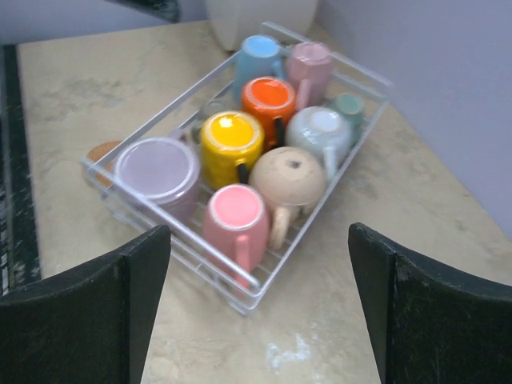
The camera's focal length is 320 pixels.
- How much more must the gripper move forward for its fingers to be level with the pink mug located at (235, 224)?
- roughly 10.0 centimetres
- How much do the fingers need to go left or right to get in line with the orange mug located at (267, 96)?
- right: 1.1 centimetres
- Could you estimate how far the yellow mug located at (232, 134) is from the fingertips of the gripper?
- roughly 28.8 centimetres
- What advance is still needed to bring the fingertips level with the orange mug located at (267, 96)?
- roughly 32.4 centimetres
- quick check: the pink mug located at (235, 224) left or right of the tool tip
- left
